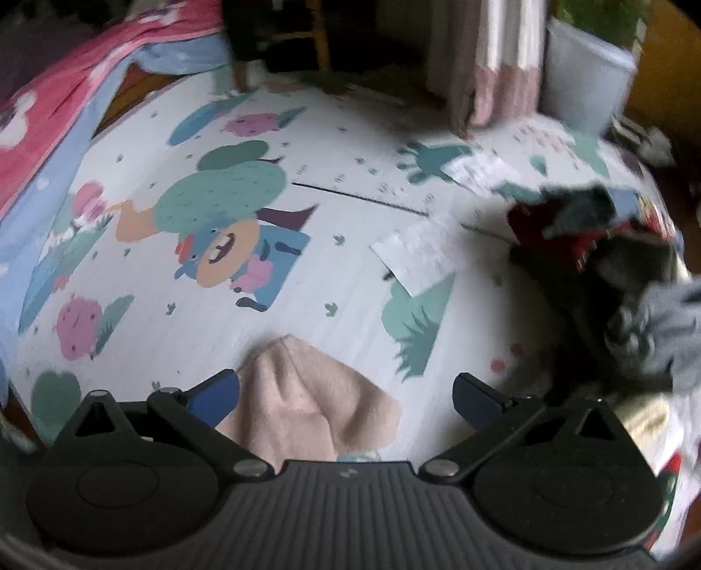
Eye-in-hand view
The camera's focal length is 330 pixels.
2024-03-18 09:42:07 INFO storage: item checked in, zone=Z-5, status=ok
(1) Who's closer to the camera, the surface at 295,92 or the surface at 365,435? Answer in JSON.
Solution: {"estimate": "surface at 365,435"}
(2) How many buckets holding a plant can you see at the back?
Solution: There is one bucket with a plant in it.
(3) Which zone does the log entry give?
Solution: Zone Z-5.
(4) Which is further into the scene, the surface at 214,170 or the mat at 131,342? Answer in JSON.
Solution: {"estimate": "surface at 214,170"}
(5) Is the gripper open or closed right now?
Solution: The gripper is open.
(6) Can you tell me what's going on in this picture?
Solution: A black gripper is held over a white mat printed with colorful cartoon shapes, with a pinkish-beige cloth near its fingers, a pile of dark and colored fabrics on the right, and a plant in a pale bucket at the back.
(7) Checking: how far is the surface at 314,256 from my camera right now, in inches? Answer in JSON.
Solution: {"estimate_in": 22.7}
